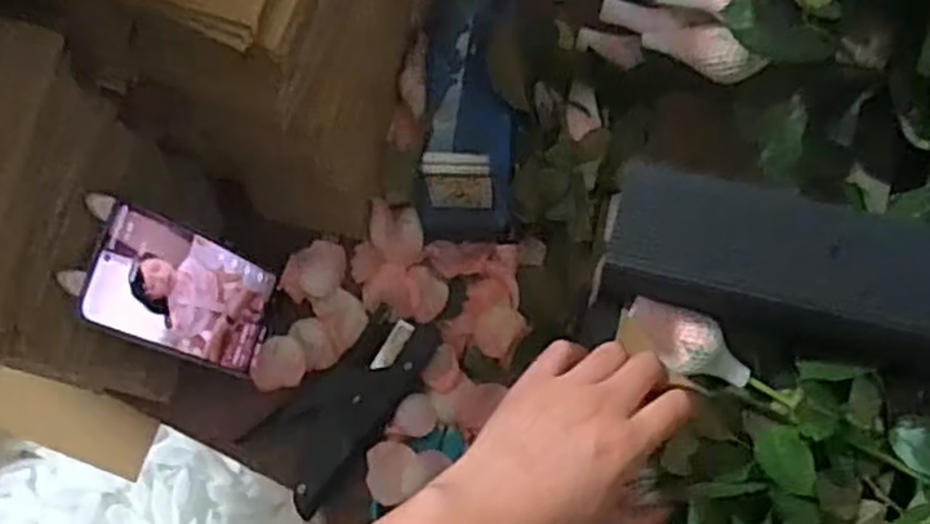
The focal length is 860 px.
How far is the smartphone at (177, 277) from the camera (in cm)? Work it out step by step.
Opposite edges: (93, 259), (263, 326)
True size parallel to the image plane ≈ 11.4 cm
Size in the image = sqrt((263 - 93)^2 + (326 - 259)^2) = 183 px
Depth = focal length * true size / size in the image = 860 * 11.4 / 183 = 53.6 cm
